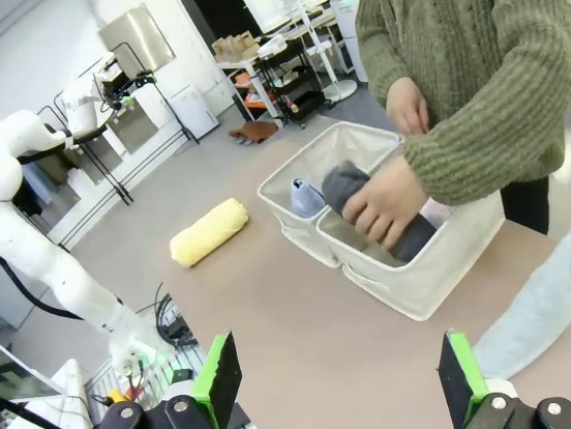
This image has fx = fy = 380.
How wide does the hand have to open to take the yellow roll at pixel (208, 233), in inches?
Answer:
3.5 inches.
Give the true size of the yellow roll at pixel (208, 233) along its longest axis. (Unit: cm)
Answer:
23.6 centimeters.
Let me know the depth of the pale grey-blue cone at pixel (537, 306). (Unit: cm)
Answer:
42.7 centimeters.
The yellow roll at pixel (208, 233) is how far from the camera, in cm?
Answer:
94.2 centimeters.
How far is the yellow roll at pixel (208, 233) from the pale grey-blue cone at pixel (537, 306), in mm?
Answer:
786 millimeters.
